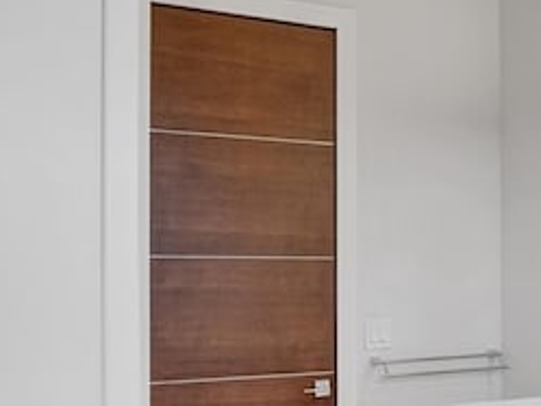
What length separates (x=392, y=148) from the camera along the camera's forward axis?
11.4 feet

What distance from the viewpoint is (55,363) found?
2.21 m

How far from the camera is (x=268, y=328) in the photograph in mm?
3233

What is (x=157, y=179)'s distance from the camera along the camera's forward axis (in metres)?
3.15

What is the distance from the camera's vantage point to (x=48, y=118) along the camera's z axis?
2.26 meters

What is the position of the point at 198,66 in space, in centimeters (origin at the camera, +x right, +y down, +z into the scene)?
(-26, -52, 324)

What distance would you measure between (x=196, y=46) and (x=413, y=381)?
1.64 m

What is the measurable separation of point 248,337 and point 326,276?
0.41 metres

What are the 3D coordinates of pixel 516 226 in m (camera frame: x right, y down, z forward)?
(1.10, 0.10, 3.51)

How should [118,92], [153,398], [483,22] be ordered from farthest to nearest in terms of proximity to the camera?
1. [483,22]
2. [153,398]
3. [118,92]

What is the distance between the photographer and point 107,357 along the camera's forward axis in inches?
88.2

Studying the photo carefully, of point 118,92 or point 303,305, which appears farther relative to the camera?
point 303,305

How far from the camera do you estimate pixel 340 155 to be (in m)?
3.39

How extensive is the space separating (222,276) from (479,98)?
1439mm

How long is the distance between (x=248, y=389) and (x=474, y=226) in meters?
1.25

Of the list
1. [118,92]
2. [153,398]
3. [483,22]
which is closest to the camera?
[118,92]

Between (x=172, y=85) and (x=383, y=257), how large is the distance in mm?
1096

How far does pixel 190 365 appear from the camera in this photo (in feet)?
10.2

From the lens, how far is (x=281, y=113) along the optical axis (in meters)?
3.34

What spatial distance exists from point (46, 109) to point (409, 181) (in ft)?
5.62

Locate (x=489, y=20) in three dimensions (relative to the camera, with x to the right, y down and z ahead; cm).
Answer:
(101, -84, 370)
